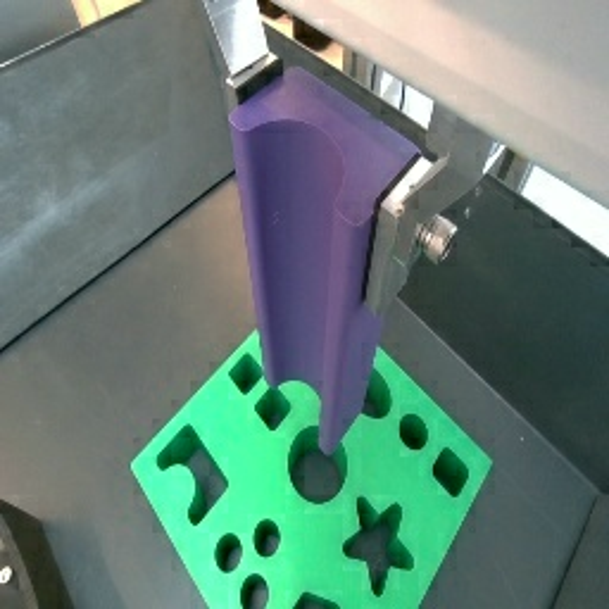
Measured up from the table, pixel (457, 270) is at 7.7 centimetres.
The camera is 37.3 centimetres above the table.
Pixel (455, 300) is 4.9 centimetres above the table.
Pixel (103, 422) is 0.0 centimetres above the table.
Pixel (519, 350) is 5.4 centimetres above the table.
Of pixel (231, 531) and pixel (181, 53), pixel (231, 531) is lower.
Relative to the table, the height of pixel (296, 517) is 4.9 centimetres.
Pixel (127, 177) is 4.7 centimetres above the table.
